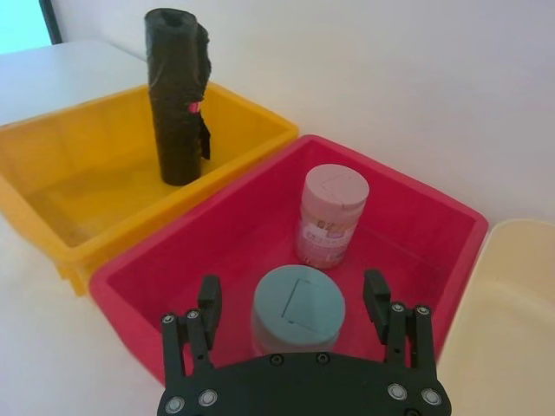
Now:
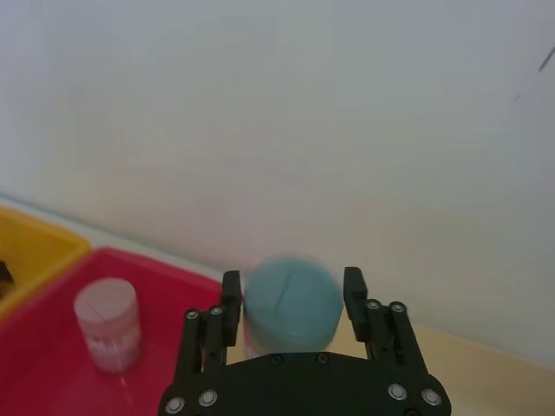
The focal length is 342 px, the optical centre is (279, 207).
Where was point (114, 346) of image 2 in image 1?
[335, 237]
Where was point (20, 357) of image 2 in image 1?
[235, 226]
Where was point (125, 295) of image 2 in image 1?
[358, 182]
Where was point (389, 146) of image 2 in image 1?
out of view
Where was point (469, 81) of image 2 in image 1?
out of view
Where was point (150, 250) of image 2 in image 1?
hidden
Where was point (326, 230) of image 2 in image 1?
out of view
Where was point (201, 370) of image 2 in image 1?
on the gripper
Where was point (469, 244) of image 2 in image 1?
out of view
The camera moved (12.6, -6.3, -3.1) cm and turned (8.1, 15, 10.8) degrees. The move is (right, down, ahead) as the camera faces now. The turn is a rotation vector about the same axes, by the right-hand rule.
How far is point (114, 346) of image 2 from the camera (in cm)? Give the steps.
Same point in image 1: (335, 237)
Lens distortion: small
With the camera's turn undone = (335, 237) rotated by (-8.1, -15, -10.8) degrees = (255, 283)
Parallax in x = 255 - 114 = 141 px
Pixels from centre = 255 - 279 = -24 px
Depth = (focal length * move right - pixels from centre * move ahead) / parallax = (342 * 12.6 - (-24) * (-3.1)) / 141 = (4309.2 - 74.4) / 141 = 4234.8 / 141 = 30.0 cm
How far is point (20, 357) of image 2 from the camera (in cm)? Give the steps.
Same point in image 1: (235, 226)
Lens distortion: small
With the camera's turn undone = (235, 226) rotated by (-8.1, -15, -10.8) degrees = (147, 296)
Parallax in x = 147 - 20 = 127 px
Pixels from centre = 147 - 279 = -132 px
Depth = (focal length * move right - pixels from centre * move ahead) / parallax = (342 * 12.6 - (-132) * (-3.1)) / 127 = (4309.2 - 409.2) / 127 = 3900 / 127 = 30.7 cm
